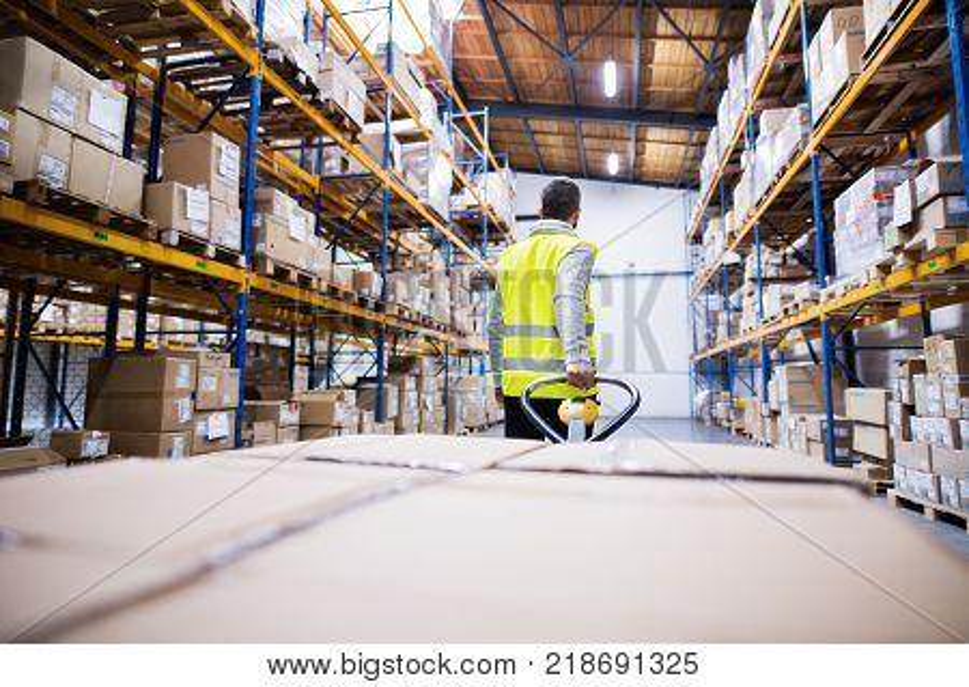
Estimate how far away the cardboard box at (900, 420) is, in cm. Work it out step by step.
Edges: (895, 400), (895, 441)
Actual size ≈ 30.6 cm
Apparent size = 441 - 400 = 41 px
Focal length ≈ 540 px
Depth = focal length * actual size / apparent size = 540 * 30.6 / 41 = 403.0 cm
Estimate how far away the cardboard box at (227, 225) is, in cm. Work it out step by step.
Edges: (211, 200), (237, 250)
Actual size ≈ 40.7 cm
Apparent size = sqrt((237 - 211)^2 + (250 - 200)^2) = 56 px
Depth = focal length * actual size / apparent size = 540 * 40.7 / 56 = 392.5 cm
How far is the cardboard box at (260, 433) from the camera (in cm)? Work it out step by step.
Edges: (243, 433), (276, 433)
Actual size ≈ 27.3 cm
Apparent size = 276 - 243 = 33 px
Depth = focal length * actual size / apparent size = 540 * 27.3 / 33 = 446.7 cm
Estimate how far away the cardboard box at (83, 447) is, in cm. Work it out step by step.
Edges: (48, 444), (109, 446)
Actual size ≈ 35.5 cm
Apparent size = sqrt((109 - 48)^2 + (446 - 444)^2) = 61 px
Depth = focal length * actual size / apparent size = 540 * 35.5 / 61 = 314.3 cm
